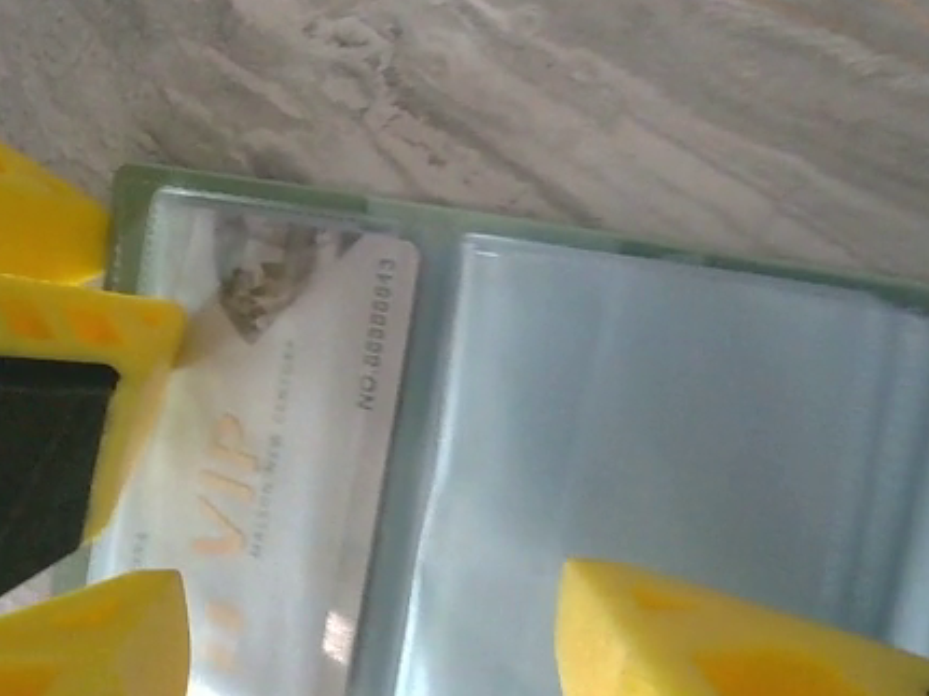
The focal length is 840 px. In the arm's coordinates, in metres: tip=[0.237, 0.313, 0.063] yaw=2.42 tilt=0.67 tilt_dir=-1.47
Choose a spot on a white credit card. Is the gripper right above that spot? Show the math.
White credit card: pixel (285, 460)
Spot straight below the gripper: (509, 514)
Error right in the image ≈ -0.040 m
Error up in the image ≈ 0.006 m
Image right, in the arm's axes = (cos(yaw), sin(yaw)) = (cos(2.42), sin(2.42)) = (-0.751, 0.661)
Image up, in the arm's axes = (-sin(yaw), cos(yaw)) = (-0.661, -0.751)
Move = error right × image right + error up × image up = -0.040 × (-0.751, 0.661) + 0.006 × (-0.661, -0.751) = (0.026, -0.031) m
New position = tip + move = (0.237, 0.313) + (0.026, -0.031) = (0.263, 0.282) m
Distance to move = √(0.026² + (-0.031)²) = 0.040 m
Lined up (within 0.02 m)? 0.040 ≥ 0.02, so no
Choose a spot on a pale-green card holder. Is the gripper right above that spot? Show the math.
Pale-green card holder: pixel (533, 233)
Spot straight below the gripper: (509, 514)
Error right in the image ≈ 0.003 m
Error up in the image ≈ 0.043 m
Image right, in the arm's axes = (cos(yaw), sin(yaw)) = (cos(2.42), sin(2.42)) = (-0.751, 0.661)
Image up, in the arm's axes = (-sin(yaw), cos(yaw)) = (-0.661, -0.751)
Move = error right × image right + error up × image up = 0.003 × (-0.751, 0.661) + 0.043 × (-0.661, -0.751) = (-0.031, -0.030) m
New position = tip + move = (0.237, 0.313) + (-0.031, -0.030) = (0.206, 0.283) m
Distance to move = √((-0.031)² + (-0.030)²) = 0.043 m
Lined up (within 0.02 m)? 0.043 ≥ 0.02, so no
